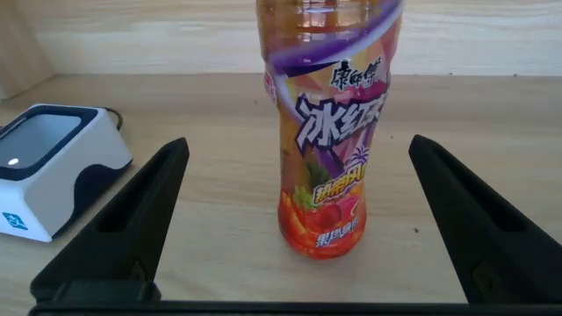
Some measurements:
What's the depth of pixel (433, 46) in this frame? approximately 35.6 centimetres
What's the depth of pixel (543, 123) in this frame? approximately 27.7 centimetres
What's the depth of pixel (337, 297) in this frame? approximately 17.0 centimetres
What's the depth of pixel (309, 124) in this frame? approximately 12.6 centimetres
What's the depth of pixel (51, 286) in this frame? approximately 6.2 centimetres
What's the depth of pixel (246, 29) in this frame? approximately 38.9 centimetres
